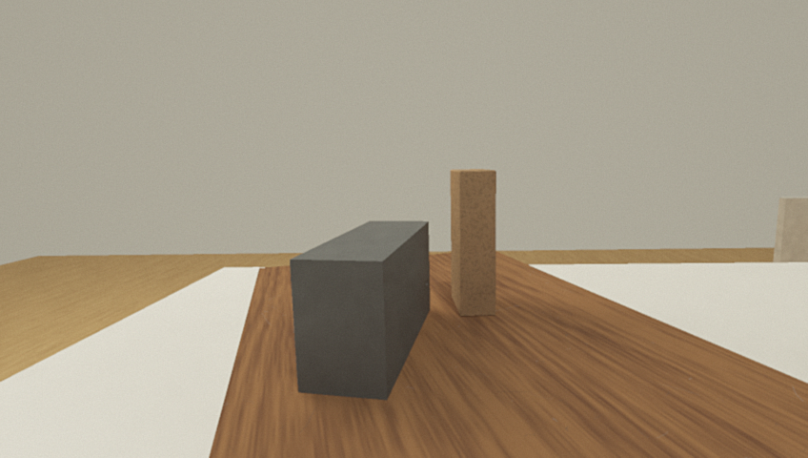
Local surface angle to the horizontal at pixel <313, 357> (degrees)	90 deg
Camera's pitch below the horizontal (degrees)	9 deg
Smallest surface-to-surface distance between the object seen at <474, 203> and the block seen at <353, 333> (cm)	2.2 cm
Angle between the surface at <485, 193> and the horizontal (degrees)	90 deg
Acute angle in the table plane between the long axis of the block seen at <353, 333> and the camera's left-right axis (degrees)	78 deg
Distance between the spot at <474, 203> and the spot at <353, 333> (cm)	15.7 cm
